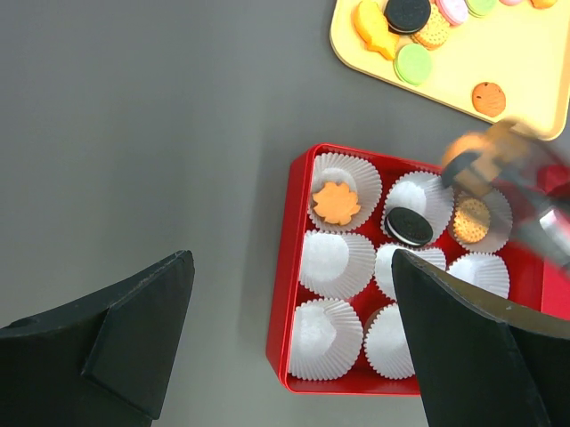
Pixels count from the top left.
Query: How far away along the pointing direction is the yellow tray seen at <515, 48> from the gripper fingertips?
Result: 13.2 inches.
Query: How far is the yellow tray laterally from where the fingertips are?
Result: Right 10.4 inches.
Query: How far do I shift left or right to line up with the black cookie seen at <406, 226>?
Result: Right 4.3 inches.
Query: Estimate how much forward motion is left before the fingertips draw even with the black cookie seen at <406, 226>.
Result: 5.0 inches.
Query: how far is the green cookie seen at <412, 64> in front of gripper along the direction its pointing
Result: 10.9 inches.
